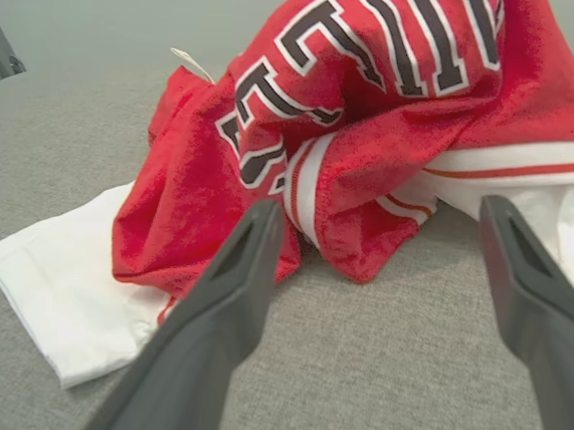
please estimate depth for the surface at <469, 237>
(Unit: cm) 22.9 centimetres
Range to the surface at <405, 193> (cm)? 23.0 centimetres
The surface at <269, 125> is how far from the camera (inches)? 7.4 inches
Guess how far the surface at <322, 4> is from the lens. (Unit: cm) 17.1 centimetres
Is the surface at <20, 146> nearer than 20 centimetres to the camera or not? No
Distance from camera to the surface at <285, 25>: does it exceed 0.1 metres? Yes
